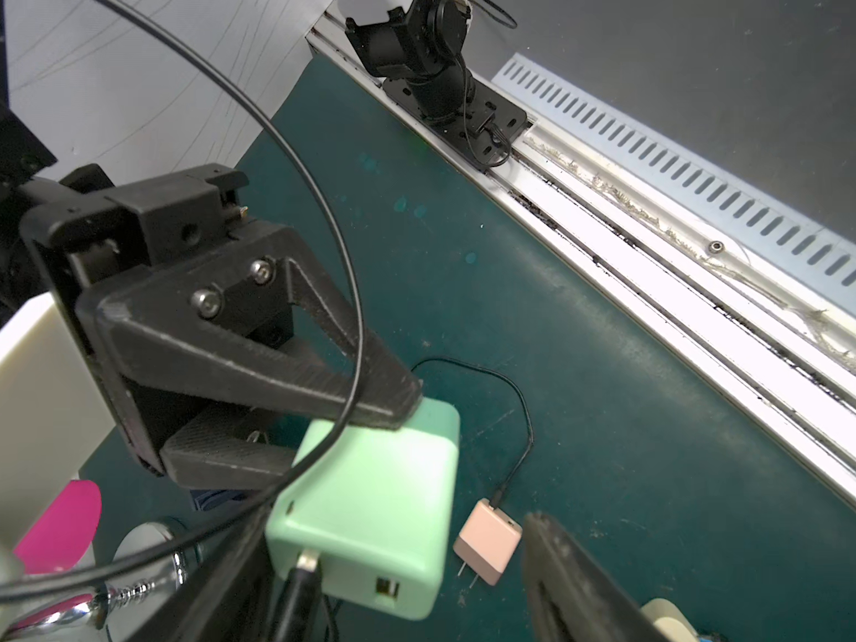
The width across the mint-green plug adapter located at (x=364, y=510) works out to 0.036 meters.
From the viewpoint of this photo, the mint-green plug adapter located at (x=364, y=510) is 0.086 meters away.
